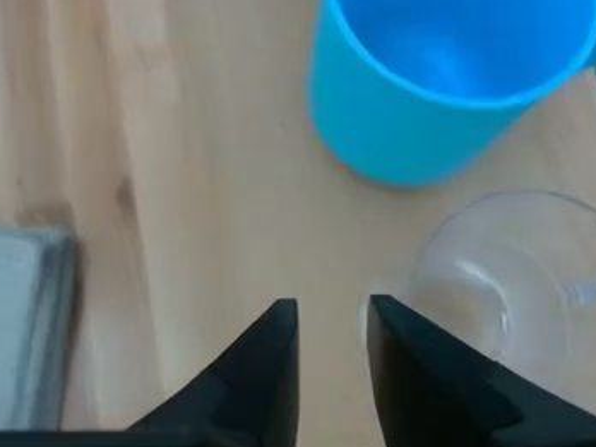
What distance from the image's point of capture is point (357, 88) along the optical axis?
0.581ft

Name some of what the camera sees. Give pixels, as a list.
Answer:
- clear cup (540, 297)
- blue mug (446, 38)

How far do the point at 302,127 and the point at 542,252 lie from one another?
120mm

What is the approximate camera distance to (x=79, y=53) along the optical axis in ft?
1.35

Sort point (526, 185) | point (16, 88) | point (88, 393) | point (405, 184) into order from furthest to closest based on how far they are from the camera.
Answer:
point (16, 88) → point (88, 393) → point (526, 185) → point (405, 184)

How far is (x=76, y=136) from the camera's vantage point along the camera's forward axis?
397 millimetres

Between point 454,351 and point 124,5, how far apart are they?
423 mm

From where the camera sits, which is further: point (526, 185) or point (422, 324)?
point (526, 185)

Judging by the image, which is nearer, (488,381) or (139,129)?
(488,381)

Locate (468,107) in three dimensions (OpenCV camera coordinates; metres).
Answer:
(0.046, -0.032, 0.153)

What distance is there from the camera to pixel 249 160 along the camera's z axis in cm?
24.7

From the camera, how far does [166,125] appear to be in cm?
40.5

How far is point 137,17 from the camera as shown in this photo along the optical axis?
1.391 ft

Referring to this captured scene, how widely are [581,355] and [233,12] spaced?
21.9 centimetres

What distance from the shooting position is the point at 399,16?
227mm

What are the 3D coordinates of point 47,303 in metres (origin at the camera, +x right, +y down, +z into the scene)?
(-0.159, 0.051, 0.344)

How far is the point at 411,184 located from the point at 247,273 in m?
0.08

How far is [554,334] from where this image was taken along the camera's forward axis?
0.24 meters
